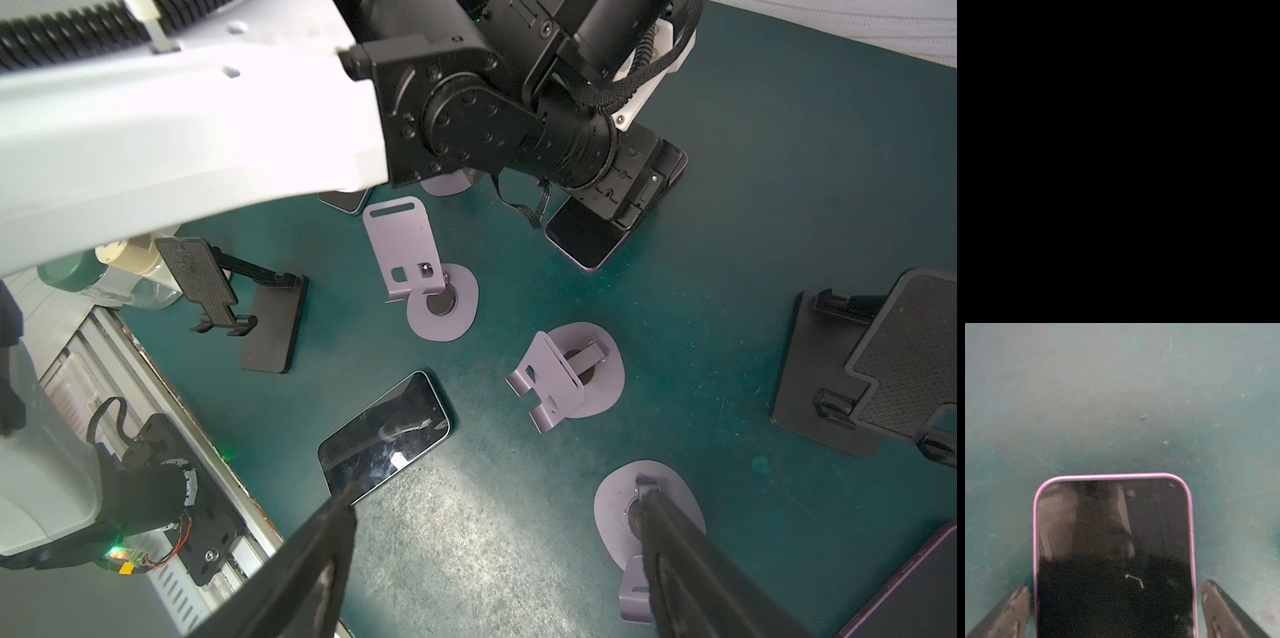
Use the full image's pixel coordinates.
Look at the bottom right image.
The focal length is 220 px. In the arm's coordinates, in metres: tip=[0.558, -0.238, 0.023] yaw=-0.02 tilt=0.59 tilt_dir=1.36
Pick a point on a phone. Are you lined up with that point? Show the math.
Phone: pixel (1113, 541)
Spot straight below the gripper: (1110, 590)
Offset right in the picture ≈ 0.001 m
Offset up in the picture ≈ 0.021 m
Picture right, in the arm's axes = (cos(yaw), sin(yaw)) = (cos(-0.02), sin(-0.02)) = (1.000, -0.020)
Picture up, in the arm's axes = (-sin(yaw), cos(yaw)) = (0.020, 1.000)
Move = offset right × picture right + offset up × picture up = 0.001 × (1.000, -0.020) + 0.021 × (0.020, 1.000) = (0.001, 0.021) m
Goal = tip + move = (0.558, -0.238) + (0.001, 0.021) = (0.559, -0.217) m
Distance to move = √(0.001² + 0.021²) = 0.021 m
Lined up (within 0.02 m)? 0.021 ≥ 0.02, so no
